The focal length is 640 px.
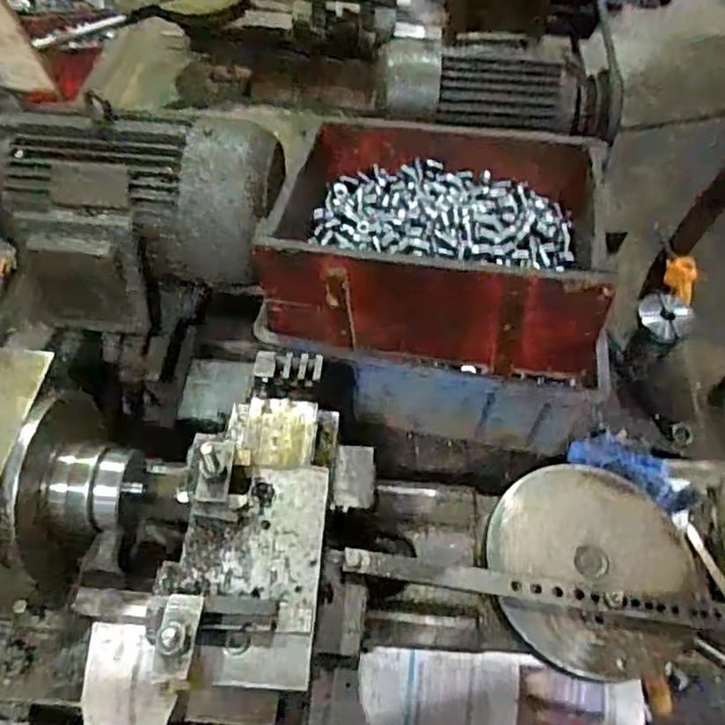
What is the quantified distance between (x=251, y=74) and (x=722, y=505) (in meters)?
1.13

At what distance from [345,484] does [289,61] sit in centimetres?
101.3

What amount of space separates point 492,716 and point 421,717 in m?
0.07

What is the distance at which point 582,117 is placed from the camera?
0.93 m

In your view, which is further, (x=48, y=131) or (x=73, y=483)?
(x=48, y=131)

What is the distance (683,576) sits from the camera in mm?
573

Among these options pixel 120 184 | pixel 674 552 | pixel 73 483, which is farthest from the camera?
pixel 120 184

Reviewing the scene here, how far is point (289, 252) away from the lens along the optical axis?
25.28 inches

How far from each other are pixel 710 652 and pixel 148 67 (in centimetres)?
129.7

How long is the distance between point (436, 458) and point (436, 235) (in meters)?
0.27

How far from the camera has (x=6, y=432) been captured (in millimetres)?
489

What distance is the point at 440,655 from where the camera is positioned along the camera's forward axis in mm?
625

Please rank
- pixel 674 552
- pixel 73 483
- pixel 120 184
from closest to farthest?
1. pixel 73 483
2. pixel 674 552
3. pixel 120 184

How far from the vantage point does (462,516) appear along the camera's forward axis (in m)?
0.63

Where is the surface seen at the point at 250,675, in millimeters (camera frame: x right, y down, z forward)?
(-82, 229, 465)

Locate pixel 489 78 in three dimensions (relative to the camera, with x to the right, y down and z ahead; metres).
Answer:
(0.175, -0.392, 0.878)

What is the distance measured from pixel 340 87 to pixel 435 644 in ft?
3.62

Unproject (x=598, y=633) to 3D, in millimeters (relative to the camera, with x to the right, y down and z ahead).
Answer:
(202, 232, 545)

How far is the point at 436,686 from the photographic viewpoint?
0.62m

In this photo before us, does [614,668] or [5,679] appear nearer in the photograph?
[614,668]

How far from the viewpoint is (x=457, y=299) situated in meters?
0.65

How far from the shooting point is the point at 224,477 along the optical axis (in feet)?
1.68
